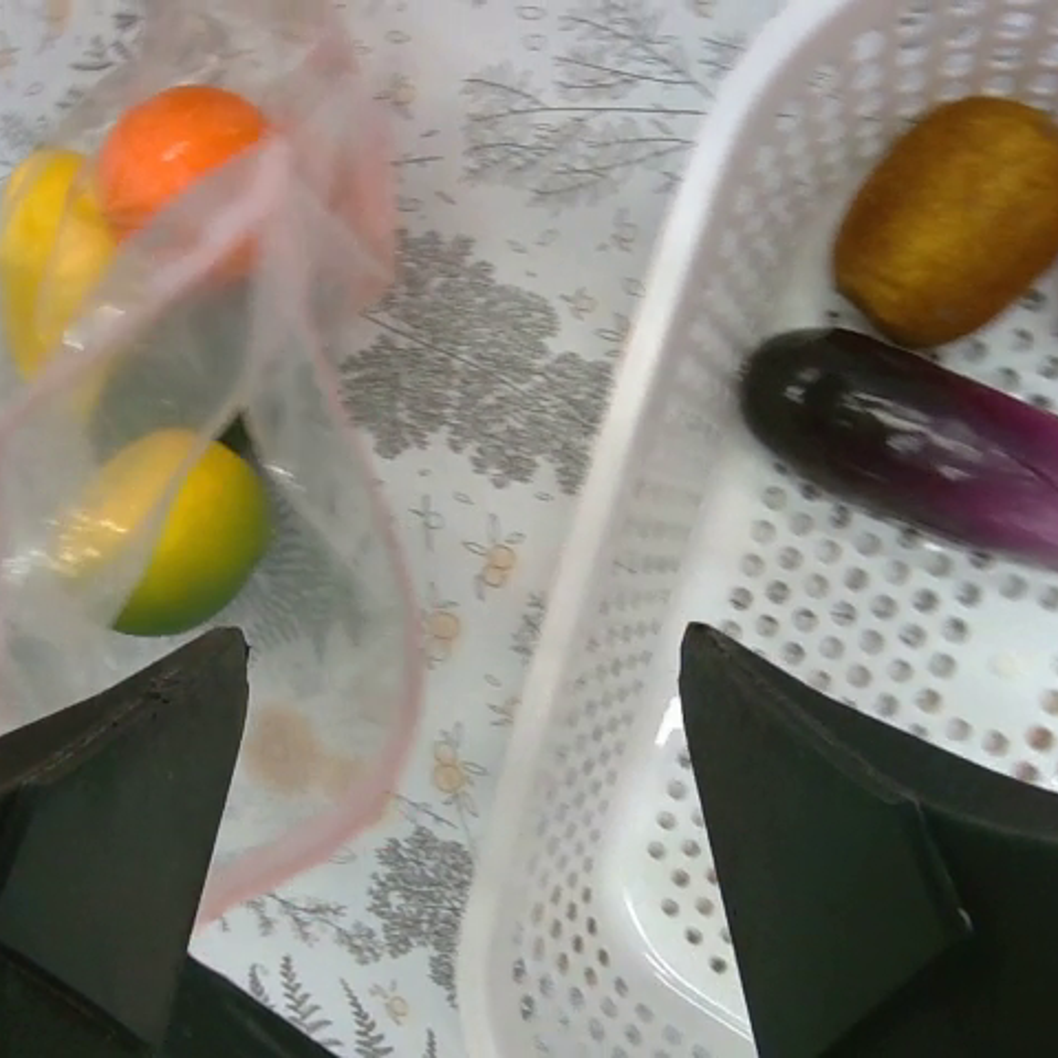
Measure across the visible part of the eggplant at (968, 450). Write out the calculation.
True span ≈ 4.1 cm
Edge pixels: (935, 532), (994, 391)
Span in pixels = √((994 - 935)² + (532 - 391)²) = 153 px
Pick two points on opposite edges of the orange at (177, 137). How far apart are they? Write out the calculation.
True span ≈ 6.3 cm
Edge pixels: (97, 195), (236, 95)
Span in pixels = √((236 - 97)² + (195 - 95)²) = 171 px
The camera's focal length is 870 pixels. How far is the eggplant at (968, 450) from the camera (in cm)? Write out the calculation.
Depth = focal length × true span / span in pixels = 870 × 4.1 / 153 = 23.3 cm
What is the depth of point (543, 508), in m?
0.325
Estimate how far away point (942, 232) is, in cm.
22.7
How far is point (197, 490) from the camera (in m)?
0.280
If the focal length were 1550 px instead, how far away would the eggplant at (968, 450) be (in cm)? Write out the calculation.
Depth = focal length × true span / span in pixels = 1550 × 4.1 / 153 = 41.5 cm
